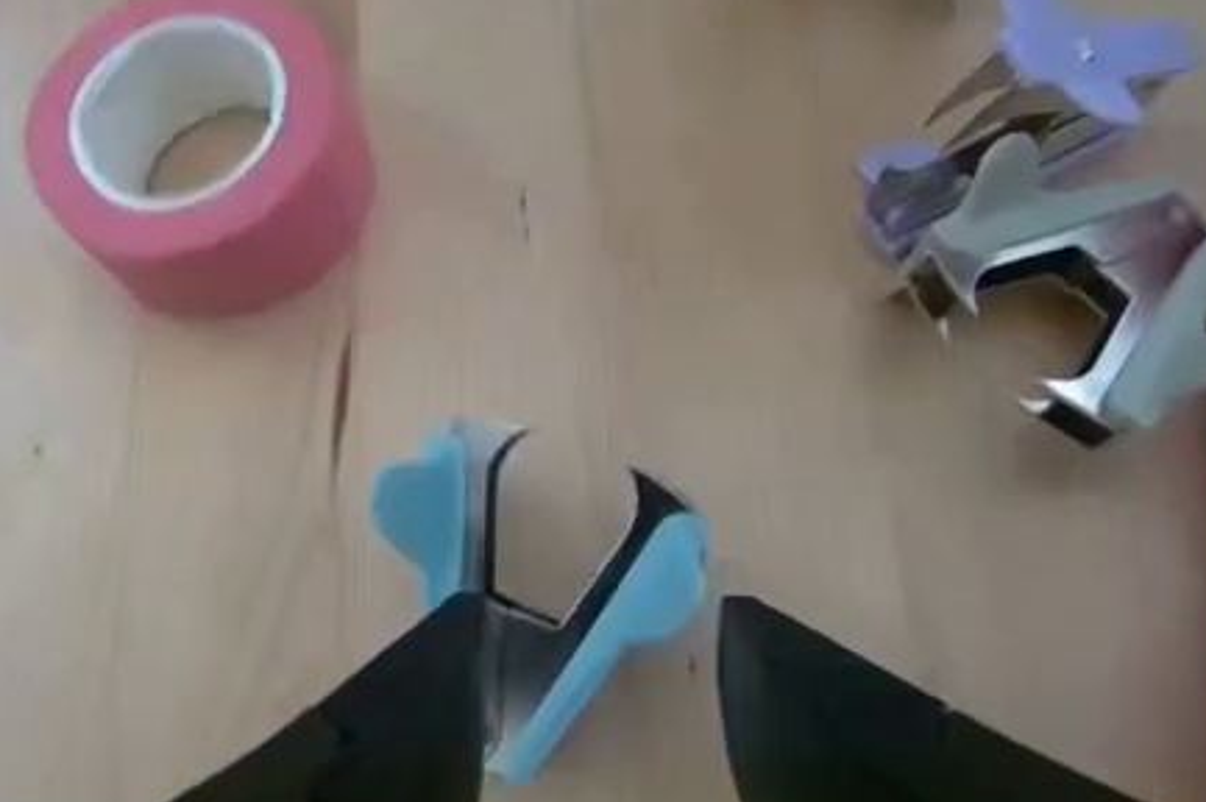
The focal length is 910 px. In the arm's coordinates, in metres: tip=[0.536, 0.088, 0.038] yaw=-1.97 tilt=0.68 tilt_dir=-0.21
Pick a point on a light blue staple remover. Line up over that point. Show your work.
Light blue staple remover: at (558, 655)
Where the gripper would land: (620, 652)
Offset right in the image ~ -0.009 m
Offset up in the image ~ 0.001 m
Image right, in the arm's axes = (cos(yaw), sin(yaw)) = (cos(-1.97), sin(-1.97)) = (-0.389, -0.921)
Image up, in the arm's axes = (-sin(yaw), cos(yaw)) = (0.921, -0.389)
Move = offset right * image right + offset up * image up = -0.009 * (-0.389, -0.921) + 0.001 * (0.921, -0.389) = (0.004, 0.008) m
Goal = tip + move = (0.536, 0.088) + (0.004, 0.008) = (0.540, 0.096) m
Distance to move = sqrt(0.004**2 + 0.008**2) = 0.009 m
Lined up to begin with (within 0.02 m)? 0.009 < 0.02, so yes
